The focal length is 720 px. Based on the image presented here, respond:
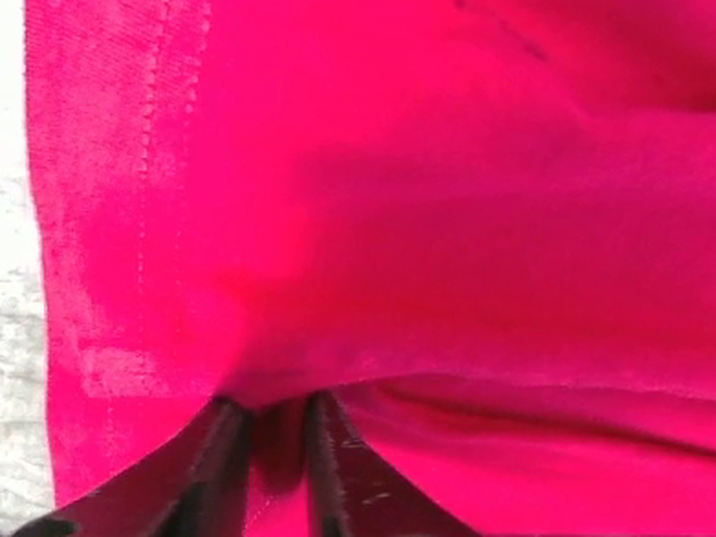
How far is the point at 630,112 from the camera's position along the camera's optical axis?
0.383 ft

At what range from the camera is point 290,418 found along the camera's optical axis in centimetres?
14.7

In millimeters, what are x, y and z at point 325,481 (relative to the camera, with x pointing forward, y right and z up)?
(94, -4, -28)

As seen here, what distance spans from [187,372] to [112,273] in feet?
0.082

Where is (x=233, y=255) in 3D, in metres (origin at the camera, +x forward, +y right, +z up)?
(0.129, -0.023, 0.002)

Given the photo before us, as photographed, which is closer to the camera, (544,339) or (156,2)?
(156,2)

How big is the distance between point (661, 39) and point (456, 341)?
0.193ft

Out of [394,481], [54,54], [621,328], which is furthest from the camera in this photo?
[621,328]

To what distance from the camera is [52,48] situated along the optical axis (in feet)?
0.371

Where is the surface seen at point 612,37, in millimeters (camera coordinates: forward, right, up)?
(111, 38, 34)

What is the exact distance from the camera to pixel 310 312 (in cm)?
13.2

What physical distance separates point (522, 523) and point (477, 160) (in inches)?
3.40

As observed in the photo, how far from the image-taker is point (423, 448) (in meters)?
0.150

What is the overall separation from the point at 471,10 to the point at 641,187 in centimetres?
4.0

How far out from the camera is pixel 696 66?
0.112m

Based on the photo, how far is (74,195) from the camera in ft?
0.410

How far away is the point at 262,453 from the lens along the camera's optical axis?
0.496 ft

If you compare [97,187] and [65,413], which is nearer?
[97,187]

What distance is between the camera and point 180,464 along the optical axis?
95 millimetres

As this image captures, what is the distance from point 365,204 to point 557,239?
3.4 centimetres

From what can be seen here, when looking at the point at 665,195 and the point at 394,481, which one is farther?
the point at 665,195

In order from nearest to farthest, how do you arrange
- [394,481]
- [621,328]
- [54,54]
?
[394,481] → [54,54] → [621,328]
